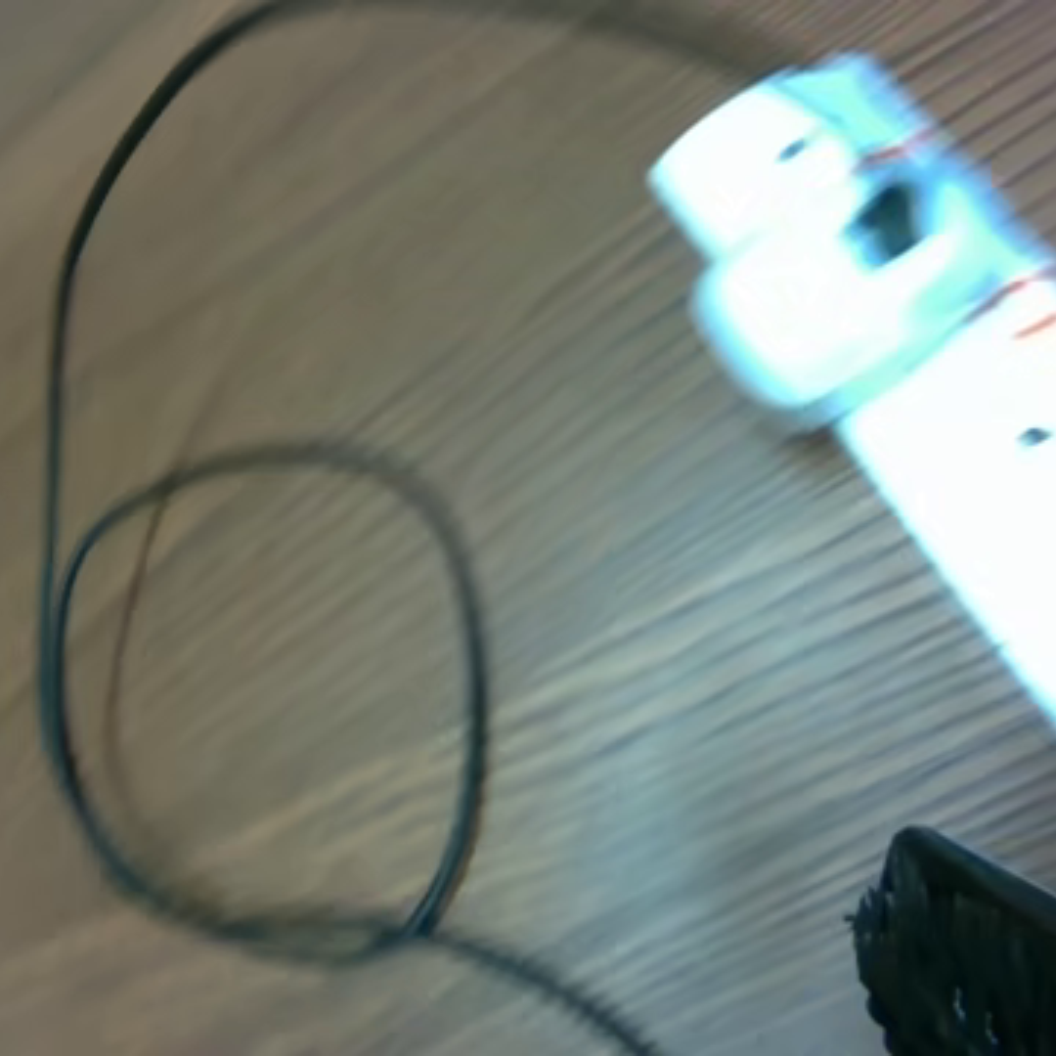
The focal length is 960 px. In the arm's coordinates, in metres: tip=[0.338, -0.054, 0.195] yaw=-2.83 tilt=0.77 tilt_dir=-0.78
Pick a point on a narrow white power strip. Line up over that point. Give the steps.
Narrow white power strip: at (902, 321)
Where the gripper would land: (710, 796)
Gap right in the image ≈ 0.061 m
Gap up in the image ≈ 0.116 m
Image right, in the arm's axes = (cos(yaw), sin(yaw)) = (cos(-2.83), sin(-2.83)) = (-0.952, -0.307)
Image up, in the arm's axes = (-sin(yaw), cos(yaw)) = (0.307, -0.952)
Move = gap right · image right + gap up · image up = 0.061 · (-0.952, -0.307) + 0.116 · (0.307, -0.952) = (-0.022, -0.129) m
Target = tip + move = (0.338, -0.054) + (-0.022, -0.129) = (0.316, -0.183) m
Length of the move = √((-0.022)² + (-0.129)²) = 0.131 m
Lined up before the move (within 0.02 m)? 0.131 ≥ 0.02, so no
